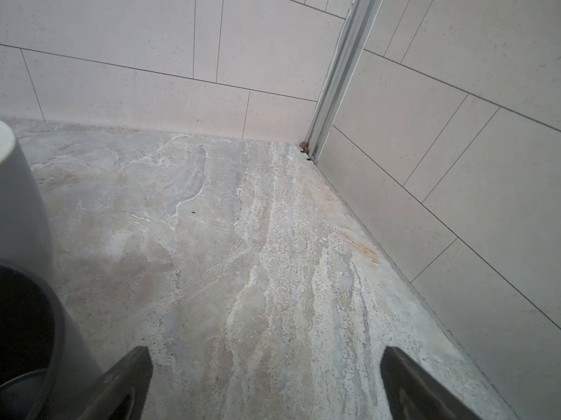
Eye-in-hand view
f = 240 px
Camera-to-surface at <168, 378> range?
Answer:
~0.15 m
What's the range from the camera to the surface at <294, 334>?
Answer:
~0.20 m
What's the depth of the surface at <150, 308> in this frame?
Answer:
~0.18 m
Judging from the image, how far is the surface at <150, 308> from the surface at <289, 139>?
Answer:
~0.40 m
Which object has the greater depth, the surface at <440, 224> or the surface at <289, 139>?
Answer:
the surface at <289, 139>
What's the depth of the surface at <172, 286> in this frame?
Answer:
~0.20 m
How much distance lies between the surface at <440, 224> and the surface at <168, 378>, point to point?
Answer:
~0.33 m
